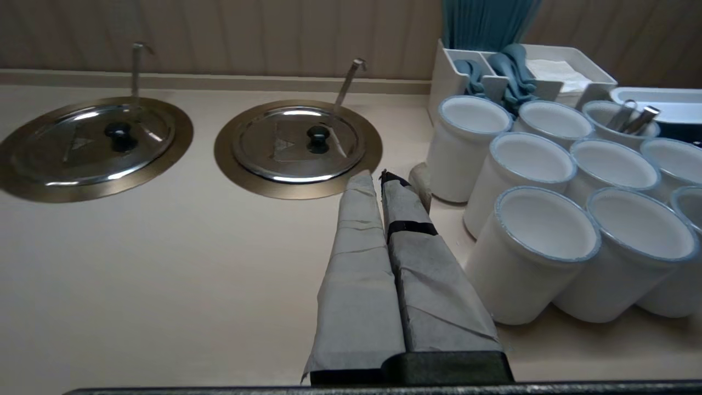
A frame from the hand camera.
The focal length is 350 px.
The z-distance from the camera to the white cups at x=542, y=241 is 38 centimeters.
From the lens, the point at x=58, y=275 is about 45 centimeters away.
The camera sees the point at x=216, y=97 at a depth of 78 centimeters.
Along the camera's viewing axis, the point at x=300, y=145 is 67 centimeters out.
